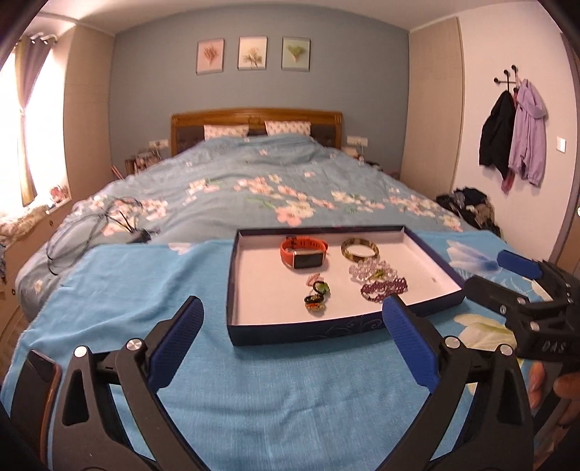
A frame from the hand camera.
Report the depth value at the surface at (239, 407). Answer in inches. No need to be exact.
~5in
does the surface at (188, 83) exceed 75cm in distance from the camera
yes
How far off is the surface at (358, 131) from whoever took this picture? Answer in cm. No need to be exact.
~222cm
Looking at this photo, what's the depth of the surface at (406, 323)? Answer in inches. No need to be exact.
~3in
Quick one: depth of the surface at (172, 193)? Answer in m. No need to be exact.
~0.83m
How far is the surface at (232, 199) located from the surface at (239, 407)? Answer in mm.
~559mm
